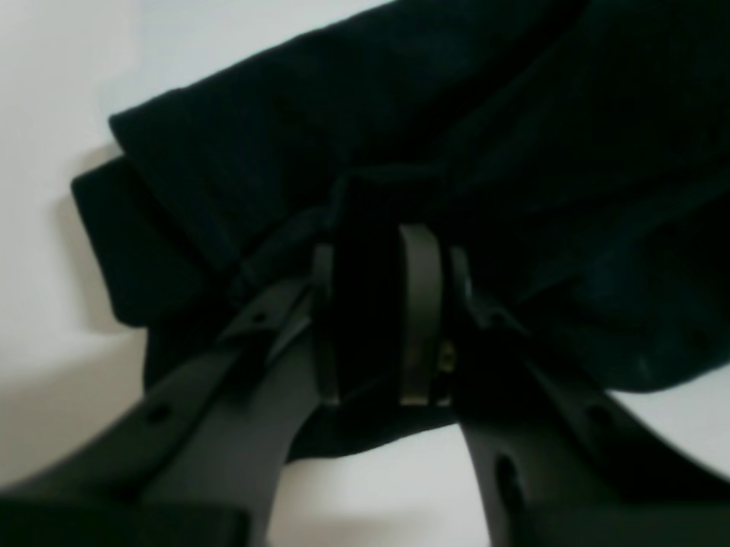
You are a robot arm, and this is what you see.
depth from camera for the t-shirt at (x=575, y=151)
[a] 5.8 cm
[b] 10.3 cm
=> b
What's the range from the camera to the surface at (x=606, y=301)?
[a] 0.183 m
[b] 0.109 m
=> b
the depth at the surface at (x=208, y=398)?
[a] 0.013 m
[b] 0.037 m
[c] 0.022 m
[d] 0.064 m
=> d
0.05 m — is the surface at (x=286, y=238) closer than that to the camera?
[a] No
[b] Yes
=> a
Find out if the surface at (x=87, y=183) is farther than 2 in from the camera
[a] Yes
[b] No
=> a
